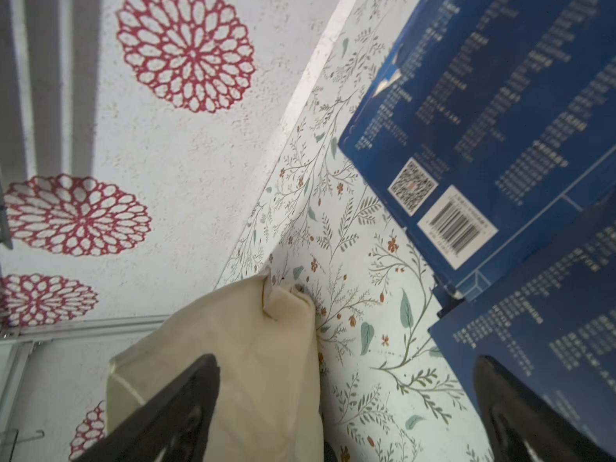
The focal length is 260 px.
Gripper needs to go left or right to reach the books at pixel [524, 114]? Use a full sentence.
The books at pixel [524, 114] is positioned to the gripper's right.
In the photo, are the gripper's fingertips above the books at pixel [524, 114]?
No.
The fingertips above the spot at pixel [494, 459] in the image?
Yes.
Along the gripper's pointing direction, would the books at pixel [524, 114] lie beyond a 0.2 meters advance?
No.
